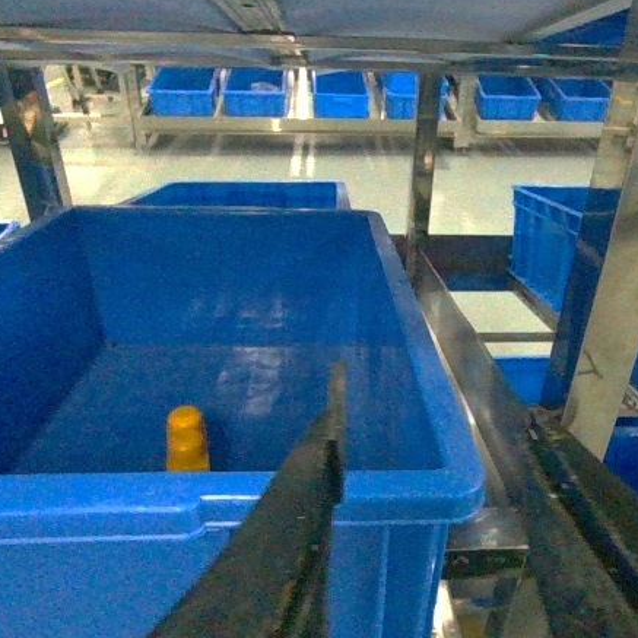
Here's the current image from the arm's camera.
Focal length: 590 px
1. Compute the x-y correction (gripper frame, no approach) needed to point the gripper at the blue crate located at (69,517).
12.1 cm to the left and 10.9 cm down
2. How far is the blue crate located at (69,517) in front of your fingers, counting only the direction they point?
About 7.0 cm
